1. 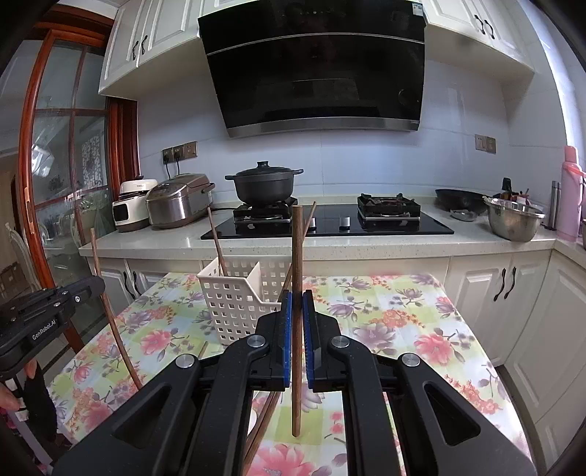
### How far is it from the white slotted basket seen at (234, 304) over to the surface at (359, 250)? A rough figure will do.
341 millimetres

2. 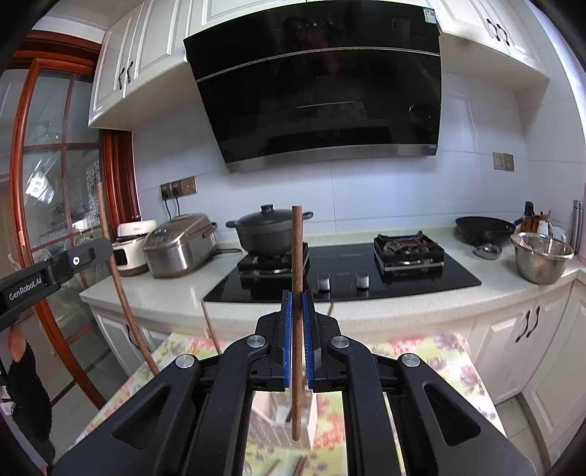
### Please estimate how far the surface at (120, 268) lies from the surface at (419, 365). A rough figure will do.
1180 millimetres

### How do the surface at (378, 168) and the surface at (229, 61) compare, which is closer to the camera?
the surface at (229, 61)

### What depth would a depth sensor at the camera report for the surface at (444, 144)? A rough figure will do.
813 millimetres

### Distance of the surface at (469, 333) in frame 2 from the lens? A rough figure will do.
442 millimetres

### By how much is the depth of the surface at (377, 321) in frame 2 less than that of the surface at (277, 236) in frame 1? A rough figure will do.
203 millimetres

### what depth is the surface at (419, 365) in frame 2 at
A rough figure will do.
57 millimetres

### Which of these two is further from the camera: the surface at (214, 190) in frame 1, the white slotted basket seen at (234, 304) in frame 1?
the surface at (214, 190) in frame 1

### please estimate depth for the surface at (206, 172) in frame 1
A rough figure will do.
1146 millimetres

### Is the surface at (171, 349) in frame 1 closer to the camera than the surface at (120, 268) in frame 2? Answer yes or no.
yes

